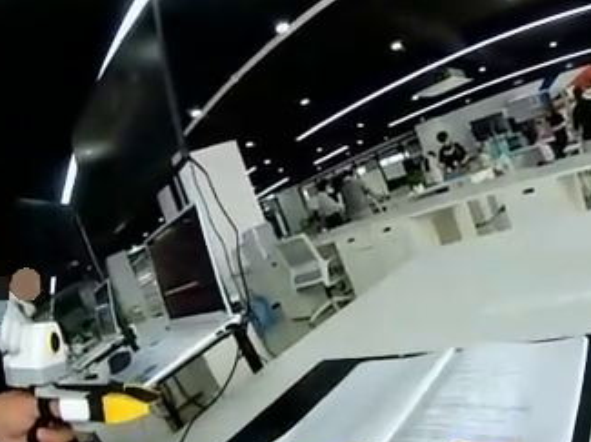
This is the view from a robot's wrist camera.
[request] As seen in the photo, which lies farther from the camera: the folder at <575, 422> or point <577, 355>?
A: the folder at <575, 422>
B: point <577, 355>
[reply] B
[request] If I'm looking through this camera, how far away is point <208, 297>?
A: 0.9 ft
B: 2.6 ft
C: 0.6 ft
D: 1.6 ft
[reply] B
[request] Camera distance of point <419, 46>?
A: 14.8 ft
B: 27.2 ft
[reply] A
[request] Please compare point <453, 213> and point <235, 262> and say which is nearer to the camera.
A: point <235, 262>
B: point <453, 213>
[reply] B
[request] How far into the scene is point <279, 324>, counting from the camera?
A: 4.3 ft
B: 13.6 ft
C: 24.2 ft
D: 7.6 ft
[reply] B
